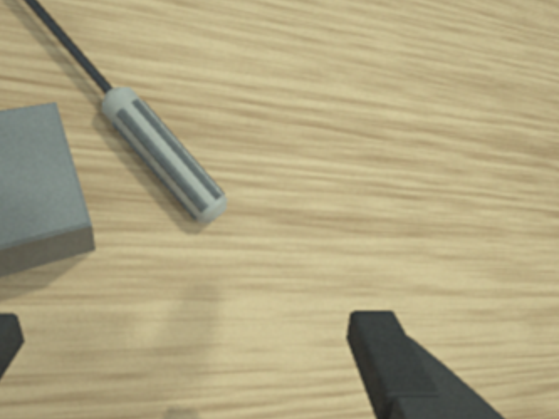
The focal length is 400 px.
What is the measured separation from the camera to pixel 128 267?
151 millimetres

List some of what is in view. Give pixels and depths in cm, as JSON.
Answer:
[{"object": "screwdriver", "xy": [138, 124], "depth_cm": 15.3}]

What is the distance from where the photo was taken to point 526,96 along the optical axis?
0.278 metres

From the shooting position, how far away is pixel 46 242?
0.111 meters

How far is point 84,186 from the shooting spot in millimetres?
153

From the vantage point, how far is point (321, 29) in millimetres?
226

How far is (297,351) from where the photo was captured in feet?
0.554

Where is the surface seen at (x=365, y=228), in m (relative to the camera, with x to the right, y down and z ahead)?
(0.040, 0.009, 0.199)

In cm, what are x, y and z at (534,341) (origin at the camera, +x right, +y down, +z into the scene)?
(12.8, 6.7, 22.0)

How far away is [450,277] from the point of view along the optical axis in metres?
0.211

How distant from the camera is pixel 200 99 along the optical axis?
7.25 inches

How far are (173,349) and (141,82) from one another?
0.376ft
